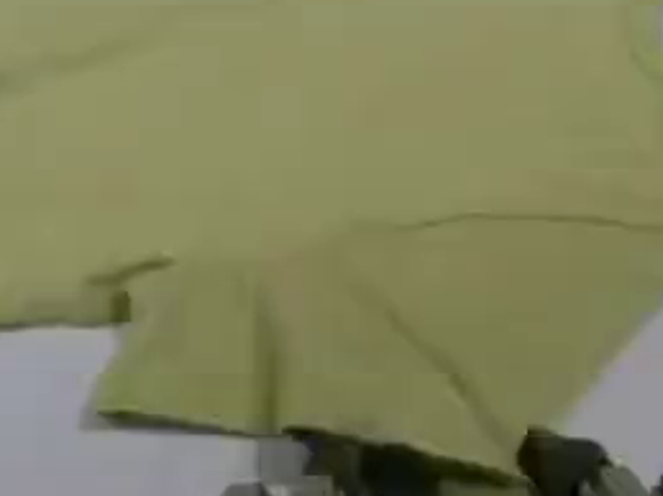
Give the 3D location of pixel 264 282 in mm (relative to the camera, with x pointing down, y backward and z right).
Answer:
(12, -288, -21)

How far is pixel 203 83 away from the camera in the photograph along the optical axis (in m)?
0.42

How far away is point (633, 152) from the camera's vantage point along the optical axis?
33.6 centimetres

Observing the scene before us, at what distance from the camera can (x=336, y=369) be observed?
0.25m

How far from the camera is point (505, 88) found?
0.39 m

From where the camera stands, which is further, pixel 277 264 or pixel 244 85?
pixel 244 85

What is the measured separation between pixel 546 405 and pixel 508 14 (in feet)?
0.91

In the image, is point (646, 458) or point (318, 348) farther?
point (318, 348)

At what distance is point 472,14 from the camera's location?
1.501 ft

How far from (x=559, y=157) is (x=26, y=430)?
218mm

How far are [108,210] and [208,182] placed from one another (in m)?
0.04

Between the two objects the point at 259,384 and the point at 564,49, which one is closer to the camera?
the point at 259,384

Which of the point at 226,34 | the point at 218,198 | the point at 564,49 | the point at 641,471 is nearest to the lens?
the point at 641,471

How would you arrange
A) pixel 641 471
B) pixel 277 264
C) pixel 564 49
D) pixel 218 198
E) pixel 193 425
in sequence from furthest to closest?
pixel 564 49 → pixel 218 198 → pixel 277 264 → pixel 193 425 → pixel 641 471

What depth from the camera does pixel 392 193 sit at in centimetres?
33.0

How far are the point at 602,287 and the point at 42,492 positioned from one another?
18.1 centimetres

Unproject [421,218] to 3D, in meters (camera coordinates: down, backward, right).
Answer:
(-0.011, -0.313, 0.034)

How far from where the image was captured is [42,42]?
477 mm

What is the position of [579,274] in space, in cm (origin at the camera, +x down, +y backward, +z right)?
(0.9, -28.1, 8.5)

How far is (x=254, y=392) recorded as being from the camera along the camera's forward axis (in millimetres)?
253

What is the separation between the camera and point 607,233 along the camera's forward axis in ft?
0.97

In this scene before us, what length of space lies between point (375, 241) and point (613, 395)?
10.3 cm

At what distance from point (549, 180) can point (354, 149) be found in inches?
3.26
